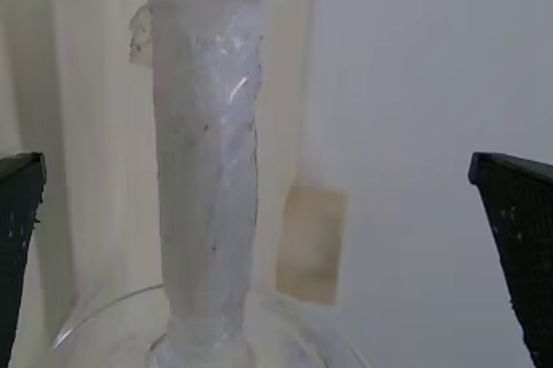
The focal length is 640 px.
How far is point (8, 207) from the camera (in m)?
0.083
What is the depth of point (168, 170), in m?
0.101
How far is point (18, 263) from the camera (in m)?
0.087
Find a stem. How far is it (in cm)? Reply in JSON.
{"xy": [207, 71], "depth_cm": 9.3}
